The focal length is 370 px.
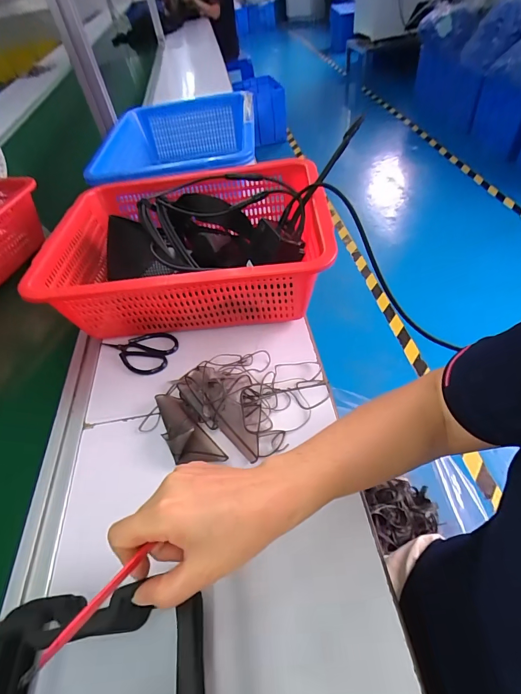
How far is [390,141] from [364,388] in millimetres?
1807

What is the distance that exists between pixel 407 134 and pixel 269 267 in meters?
2.54

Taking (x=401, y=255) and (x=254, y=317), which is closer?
(x=254, y=317)

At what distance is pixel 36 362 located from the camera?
762 mm

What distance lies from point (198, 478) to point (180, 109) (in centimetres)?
88.9

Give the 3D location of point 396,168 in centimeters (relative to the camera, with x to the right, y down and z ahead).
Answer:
(79.7, -103.8, 221.8)

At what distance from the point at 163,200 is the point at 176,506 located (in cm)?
46.7

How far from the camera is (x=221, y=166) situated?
0.63 meters

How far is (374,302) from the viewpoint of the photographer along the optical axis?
1.57 metres

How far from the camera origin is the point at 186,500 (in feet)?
0.76

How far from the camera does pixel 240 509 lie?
0.768ft

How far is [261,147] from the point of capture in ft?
7.83

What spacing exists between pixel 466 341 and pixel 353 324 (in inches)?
19.98

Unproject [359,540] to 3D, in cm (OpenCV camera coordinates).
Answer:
(9.1, 17.9, 33.0)

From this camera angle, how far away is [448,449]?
1.109 ft

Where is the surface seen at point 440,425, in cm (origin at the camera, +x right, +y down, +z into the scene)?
(16.1, 7.1, 32.6)

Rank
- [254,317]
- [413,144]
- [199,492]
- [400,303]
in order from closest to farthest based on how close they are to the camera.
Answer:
1. [199,492]
2. [254,317]
3. [400,303]
4. [413,144]

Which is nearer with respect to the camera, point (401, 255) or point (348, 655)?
point (348, 655)

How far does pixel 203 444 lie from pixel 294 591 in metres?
0.17

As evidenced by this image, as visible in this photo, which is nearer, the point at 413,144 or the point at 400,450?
the point at 400,450

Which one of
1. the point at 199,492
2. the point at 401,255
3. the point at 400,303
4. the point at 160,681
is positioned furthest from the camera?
the point at 401,255

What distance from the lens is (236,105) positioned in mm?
849

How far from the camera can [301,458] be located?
277mm
